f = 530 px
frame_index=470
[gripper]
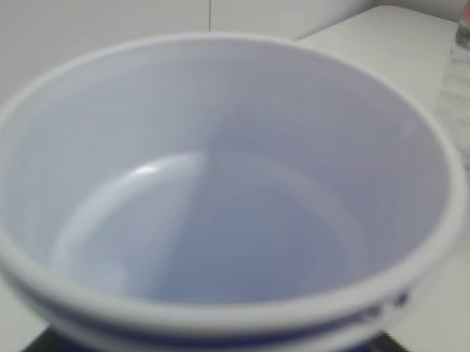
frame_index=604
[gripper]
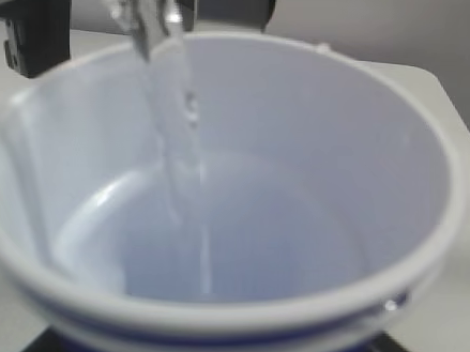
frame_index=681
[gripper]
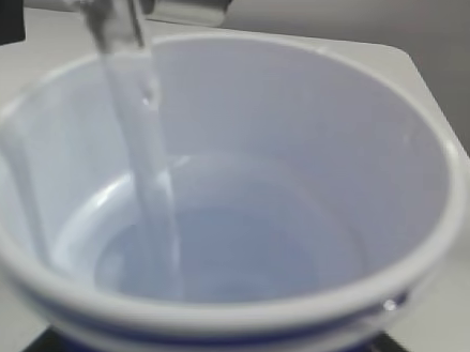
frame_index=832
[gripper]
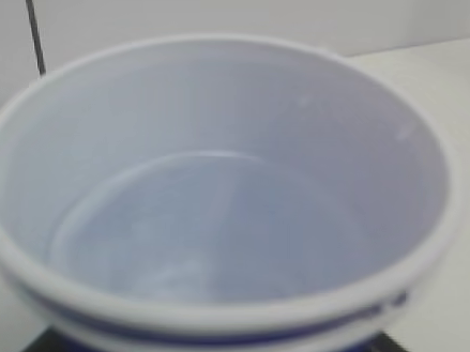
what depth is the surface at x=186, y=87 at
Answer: Roughly 117 millimetres from the viewpoint.
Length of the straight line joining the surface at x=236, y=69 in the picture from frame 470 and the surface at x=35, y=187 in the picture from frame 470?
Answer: approx 47 millimetres
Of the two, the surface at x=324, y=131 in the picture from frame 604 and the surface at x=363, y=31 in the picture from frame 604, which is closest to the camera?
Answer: The surface at x=324, y=131 in the picture from frame 604 is the nearer one.
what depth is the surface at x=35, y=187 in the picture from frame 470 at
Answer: The depth is 91 millimetres.
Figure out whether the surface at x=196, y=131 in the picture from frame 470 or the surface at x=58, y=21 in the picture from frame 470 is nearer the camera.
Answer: The surface at x=196, y=131 in the picture from frame 470 is nearer.
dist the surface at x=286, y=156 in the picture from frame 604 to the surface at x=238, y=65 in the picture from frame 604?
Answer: About 23 millimetres, straight-line.
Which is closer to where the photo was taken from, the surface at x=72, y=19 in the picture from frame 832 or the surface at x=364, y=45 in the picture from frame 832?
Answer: The surface at x=72, y=19 in the picture from frame 832, I think.
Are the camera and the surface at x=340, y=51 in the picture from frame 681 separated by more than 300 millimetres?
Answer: Yes
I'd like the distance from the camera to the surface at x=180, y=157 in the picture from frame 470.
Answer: It's about 116 millimetres away.
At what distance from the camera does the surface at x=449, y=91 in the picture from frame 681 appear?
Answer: Somewhere near 662 millimetres.
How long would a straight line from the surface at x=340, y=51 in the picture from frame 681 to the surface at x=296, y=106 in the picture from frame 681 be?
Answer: That's roughly 491 millimetres.
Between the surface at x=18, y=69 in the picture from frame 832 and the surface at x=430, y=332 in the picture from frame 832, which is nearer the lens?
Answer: That would be the surface at x=430, y=332 in the picture from frame 832.
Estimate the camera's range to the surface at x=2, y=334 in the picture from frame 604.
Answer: It's roughly 255 millimetres from the lens.
